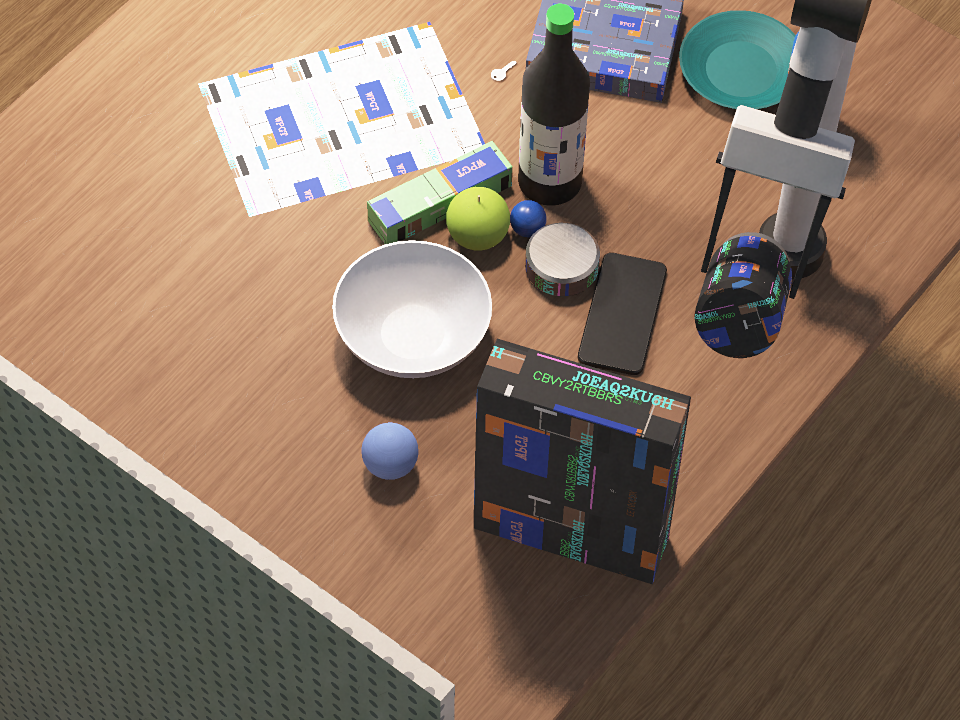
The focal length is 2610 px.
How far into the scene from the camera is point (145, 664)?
109.79 inches

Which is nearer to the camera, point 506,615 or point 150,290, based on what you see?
point 506,615

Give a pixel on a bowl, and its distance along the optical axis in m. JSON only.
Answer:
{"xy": [412, 308], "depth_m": 2.978}

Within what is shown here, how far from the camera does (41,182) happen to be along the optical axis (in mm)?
3072

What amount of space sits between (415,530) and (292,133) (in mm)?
561

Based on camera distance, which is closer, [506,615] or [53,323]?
[506,615]

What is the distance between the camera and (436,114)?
3135mm

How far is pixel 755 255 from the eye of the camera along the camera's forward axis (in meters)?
2.602

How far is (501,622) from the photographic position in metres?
2.769

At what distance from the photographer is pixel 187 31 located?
10.494ft

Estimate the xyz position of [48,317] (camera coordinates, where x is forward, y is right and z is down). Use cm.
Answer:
(296.9, -49.2, -4.8)

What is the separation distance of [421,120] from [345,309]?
30.8 centimetres

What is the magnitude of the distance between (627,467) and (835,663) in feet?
3.545

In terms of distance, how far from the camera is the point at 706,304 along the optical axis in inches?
100.77

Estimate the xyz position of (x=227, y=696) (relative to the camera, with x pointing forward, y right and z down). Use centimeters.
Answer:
(267.8, -25.9, 34.6)

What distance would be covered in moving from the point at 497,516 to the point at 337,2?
0.776m

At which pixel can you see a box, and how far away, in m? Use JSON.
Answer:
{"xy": [577, 460], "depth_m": 2.635}

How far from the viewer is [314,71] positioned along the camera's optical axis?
124.70 inches

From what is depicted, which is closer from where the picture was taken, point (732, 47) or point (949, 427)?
point (732, 47)
